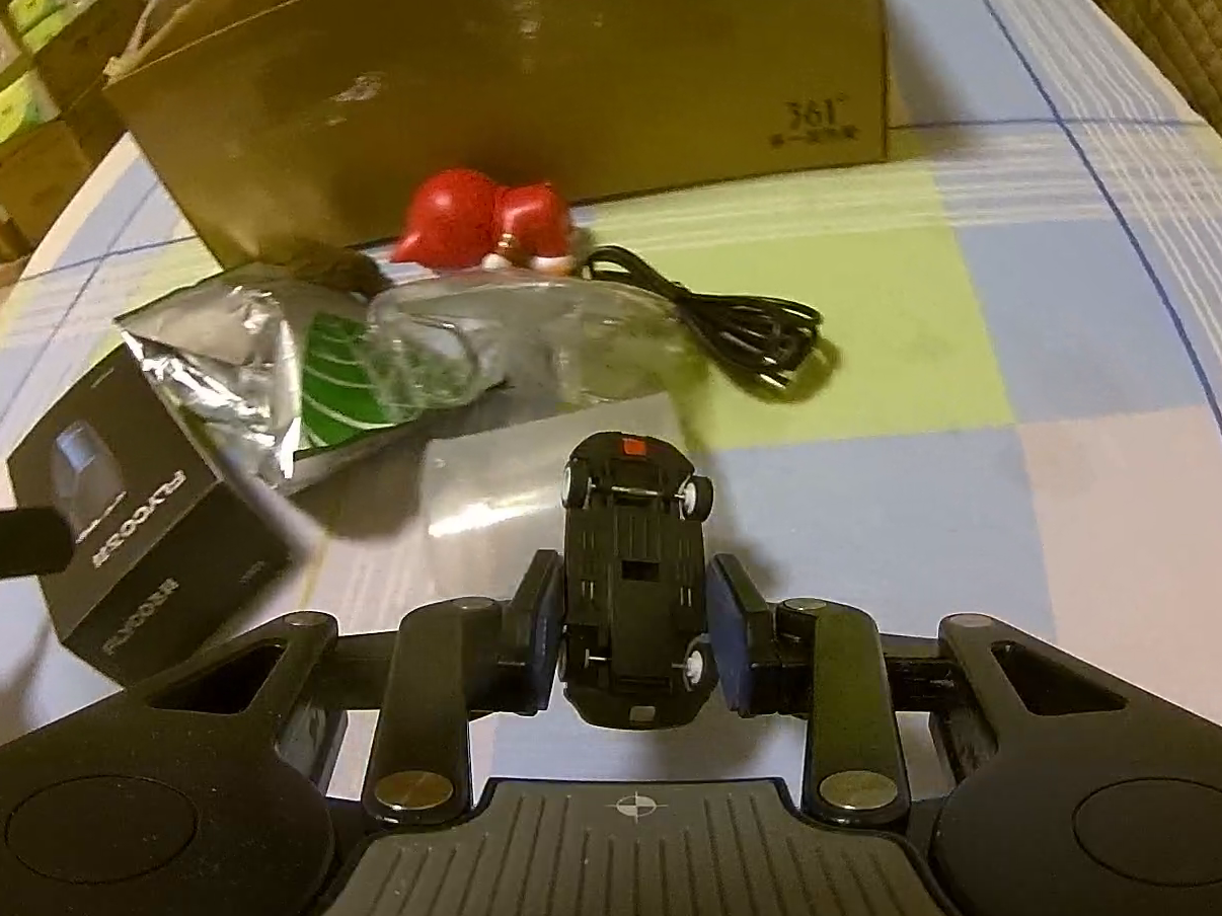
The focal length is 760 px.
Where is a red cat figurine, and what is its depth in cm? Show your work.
Pixel: (464, 221)
Edge pixels: (406, 218), (570, 222)
Apparent span = √((570 - 406)² + (222 - 218)²) = 164 px
Physical span ≈ 6.6 cm
Depth = focal length × physical span / apparent span = 760 × 6.6 / 164 = 30.6 cm
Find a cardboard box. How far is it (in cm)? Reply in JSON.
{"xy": [638, 6], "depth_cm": 25.3}
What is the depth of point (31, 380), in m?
0.360
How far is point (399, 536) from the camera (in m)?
0.236
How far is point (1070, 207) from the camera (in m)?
0.269
